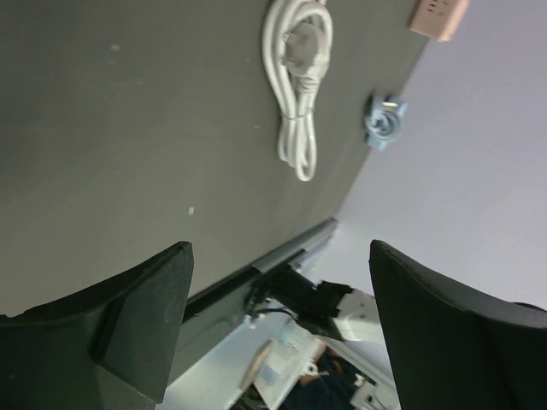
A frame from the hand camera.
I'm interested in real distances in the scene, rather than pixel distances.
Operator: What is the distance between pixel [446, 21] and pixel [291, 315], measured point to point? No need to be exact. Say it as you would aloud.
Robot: Five hundred seven millimetres.
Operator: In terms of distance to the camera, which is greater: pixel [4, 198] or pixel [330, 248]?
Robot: Pixel [330, 248].
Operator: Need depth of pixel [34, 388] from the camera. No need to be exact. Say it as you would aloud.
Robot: Fifty-nine millimetres.
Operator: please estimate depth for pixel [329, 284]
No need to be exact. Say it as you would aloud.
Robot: Five hundred fifty-seven millimetres.
